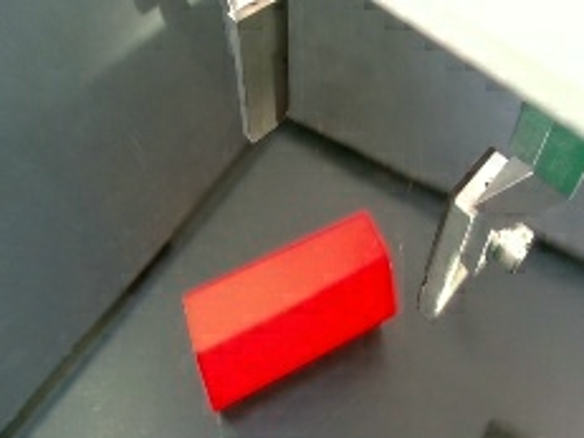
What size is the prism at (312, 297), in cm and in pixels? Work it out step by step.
Actual size ≈ 10.1 cm
Edges: (194, 356), (391, 258)
Size in pixels = √((391 − 194)² + (356 − 258)²) = 220 px
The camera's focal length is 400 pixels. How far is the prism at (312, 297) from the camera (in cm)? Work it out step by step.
Distance from the camera = focal length × actual size / size in pixels = 400 × 10.1 / 220 = 18.4 cm
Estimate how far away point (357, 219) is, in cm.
21.1
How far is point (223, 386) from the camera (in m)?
0.185
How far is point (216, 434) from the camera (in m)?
0.205
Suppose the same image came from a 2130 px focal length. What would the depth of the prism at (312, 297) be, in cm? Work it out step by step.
Distance from the camera = focal length × actual size / size in pixels = 2130 × 10.1 / 220 = 97.8 cm
